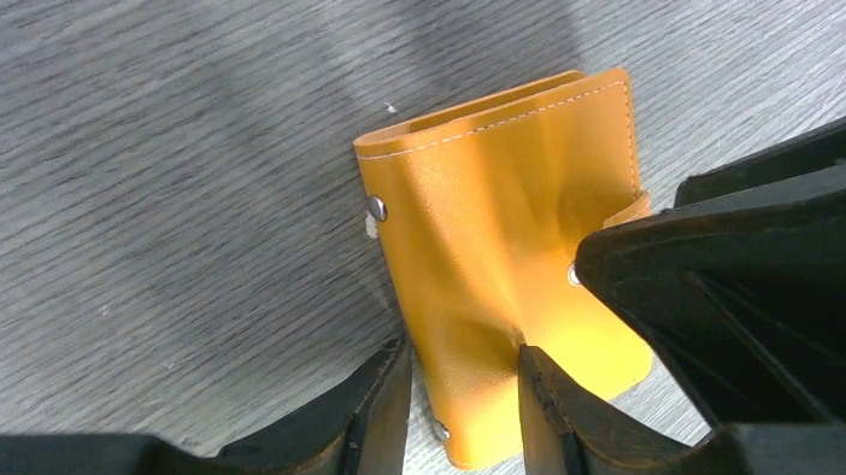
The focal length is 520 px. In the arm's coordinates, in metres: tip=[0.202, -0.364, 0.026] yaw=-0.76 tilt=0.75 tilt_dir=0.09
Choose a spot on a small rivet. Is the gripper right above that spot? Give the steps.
Small rivet: at (376, 207)
Where the gripper would land: (459, 354)
Error right in the image: about -0.022 m
Error up in the image: about 0.044 m
Image right, in the arm's axes = (cos(yaw), sin(yaw)) = (cos(-0.76), sin(-0.76)) = (0.725, -0.689)
Image up, in the arm's axes = (-sin(yaw), cos(yaw)) = (0.689, 0.725)
Move = error right * image right + error up * image up = -0.022 * (0.725, -0.689) + 0.044 * (0.689, 0.725) = (0.014, 0.047) m
Target = tip + move = (0.202, -0.364) + (0.014, 0.047) = (0.216, -0.317) m
Distance to move = sqrt(0.014^2 + 0.047^2) = 0.049 m
Lined up (within 0.02 m)? 0.049 >= 0.02, so no
